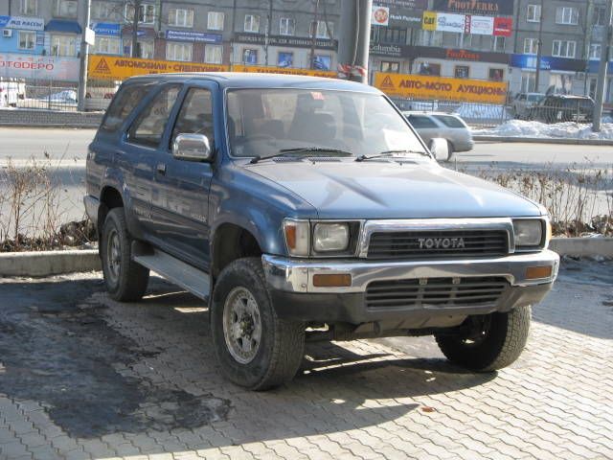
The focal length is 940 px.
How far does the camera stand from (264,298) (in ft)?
16.7

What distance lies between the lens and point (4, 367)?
5.65 metres

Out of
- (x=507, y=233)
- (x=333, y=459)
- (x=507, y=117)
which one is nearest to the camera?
(x=333, y=459)

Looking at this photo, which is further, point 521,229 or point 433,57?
point 433,57

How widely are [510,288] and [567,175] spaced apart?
816 centimetres

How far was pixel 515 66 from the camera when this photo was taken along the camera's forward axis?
7538 centimetres

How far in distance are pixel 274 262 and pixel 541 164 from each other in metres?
19.6

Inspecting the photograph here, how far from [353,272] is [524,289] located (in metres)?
1.10

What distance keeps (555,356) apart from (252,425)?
2.57 meters

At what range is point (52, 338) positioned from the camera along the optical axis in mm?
6344

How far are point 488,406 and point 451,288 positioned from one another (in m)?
0.76

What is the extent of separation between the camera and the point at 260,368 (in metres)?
5.21

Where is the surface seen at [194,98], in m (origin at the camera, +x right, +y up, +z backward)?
(-0.79, 0.93, -6.65)

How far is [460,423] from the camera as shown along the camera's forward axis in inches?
200

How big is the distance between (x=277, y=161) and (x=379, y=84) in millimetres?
38908

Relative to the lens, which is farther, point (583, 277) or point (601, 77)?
point (601, 77)

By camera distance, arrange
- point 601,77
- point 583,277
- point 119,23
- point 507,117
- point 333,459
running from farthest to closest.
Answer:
1. point 119,23
2. point 507,117
3. point 601,77
4. point 583,277
5. point 333,459

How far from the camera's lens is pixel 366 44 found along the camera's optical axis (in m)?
11.7

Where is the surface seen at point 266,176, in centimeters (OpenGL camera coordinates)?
(-23, 31, -548)

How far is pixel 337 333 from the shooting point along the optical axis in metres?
5.32

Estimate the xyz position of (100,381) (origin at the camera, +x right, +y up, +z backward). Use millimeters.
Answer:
(-1198, -881, -5477)

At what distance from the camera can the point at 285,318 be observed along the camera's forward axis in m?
4.97
